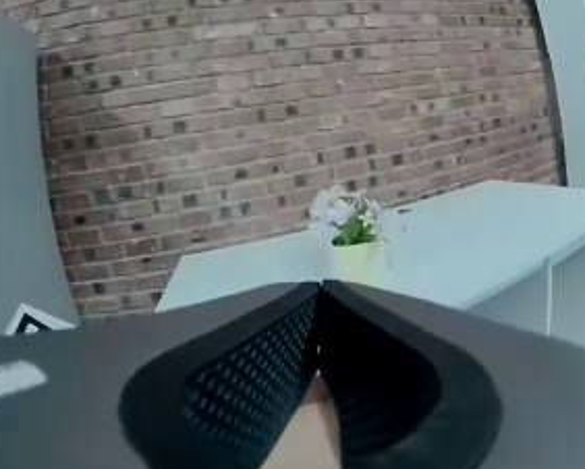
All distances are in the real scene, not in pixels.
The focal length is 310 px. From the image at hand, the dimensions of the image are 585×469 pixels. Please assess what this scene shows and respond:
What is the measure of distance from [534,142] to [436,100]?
23.94 inches

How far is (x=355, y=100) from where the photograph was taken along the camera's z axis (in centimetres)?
97.1

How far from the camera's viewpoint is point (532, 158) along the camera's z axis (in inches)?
46.85

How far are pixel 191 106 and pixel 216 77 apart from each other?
0.120m

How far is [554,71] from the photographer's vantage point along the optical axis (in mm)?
1022

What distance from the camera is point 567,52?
3.008ft

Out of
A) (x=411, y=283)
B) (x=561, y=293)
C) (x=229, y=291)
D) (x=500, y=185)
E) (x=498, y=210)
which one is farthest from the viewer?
(x=500, y=185)

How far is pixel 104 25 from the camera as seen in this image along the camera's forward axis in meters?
0.762

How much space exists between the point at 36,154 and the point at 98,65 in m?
0.329

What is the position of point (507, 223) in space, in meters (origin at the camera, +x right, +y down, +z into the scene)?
(0.548, 0.001, 0.716)

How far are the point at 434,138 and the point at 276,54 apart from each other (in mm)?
662

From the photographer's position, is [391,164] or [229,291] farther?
[391,164]

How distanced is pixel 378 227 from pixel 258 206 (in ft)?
1.599

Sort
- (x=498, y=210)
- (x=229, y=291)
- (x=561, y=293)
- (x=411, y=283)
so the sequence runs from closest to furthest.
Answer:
(x=411, y=283), (x=229, y=291), (x=498, y=210), (x=561, y=293)

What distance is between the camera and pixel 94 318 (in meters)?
1.000

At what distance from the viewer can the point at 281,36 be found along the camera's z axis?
86.8 cm

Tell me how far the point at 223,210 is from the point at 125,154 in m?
0.348

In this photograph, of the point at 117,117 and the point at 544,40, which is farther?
the point at 544,40

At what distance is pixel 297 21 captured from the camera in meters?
0.862

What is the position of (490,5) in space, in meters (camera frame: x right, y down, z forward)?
(0.890, -0.956, 0.957)

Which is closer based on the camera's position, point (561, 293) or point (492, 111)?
point (561, 293)

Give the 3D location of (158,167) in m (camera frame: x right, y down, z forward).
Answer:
(-0.414, -0.189, 0.917)

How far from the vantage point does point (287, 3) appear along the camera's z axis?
837 mm
